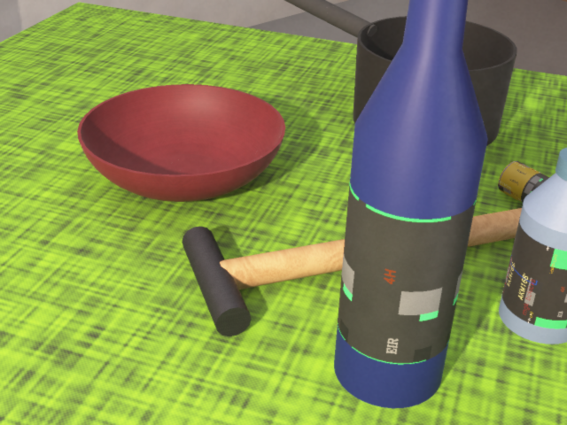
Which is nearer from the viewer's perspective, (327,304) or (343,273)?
(343,273)

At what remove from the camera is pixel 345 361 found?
0.518 metres

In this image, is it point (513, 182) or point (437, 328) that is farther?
point (513, 182)

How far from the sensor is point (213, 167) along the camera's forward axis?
0.773 meters

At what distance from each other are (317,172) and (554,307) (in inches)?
11.67

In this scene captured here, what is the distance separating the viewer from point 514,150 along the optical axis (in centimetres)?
83.3

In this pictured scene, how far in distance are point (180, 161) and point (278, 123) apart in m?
0.109

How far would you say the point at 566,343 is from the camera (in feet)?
1.885

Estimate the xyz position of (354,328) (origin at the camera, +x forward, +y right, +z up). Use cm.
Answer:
(49.6, 4.6, -7.4)

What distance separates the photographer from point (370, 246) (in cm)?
45.6

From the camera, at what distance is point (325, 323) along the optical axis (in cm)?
58.5

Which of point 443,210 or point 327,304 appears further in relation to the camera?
point 327,304

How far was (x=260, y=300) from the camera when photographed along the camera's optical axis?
0.606 metres

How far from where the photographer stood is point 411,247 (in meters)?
0.445

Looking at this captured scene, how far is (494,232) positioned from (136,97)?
1.257 feet

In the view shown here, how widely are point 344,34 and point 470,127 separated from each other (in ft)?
10.945

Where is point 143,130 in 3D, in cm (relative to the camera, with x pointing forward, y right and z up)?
(80.1, -14.4, 8.5)
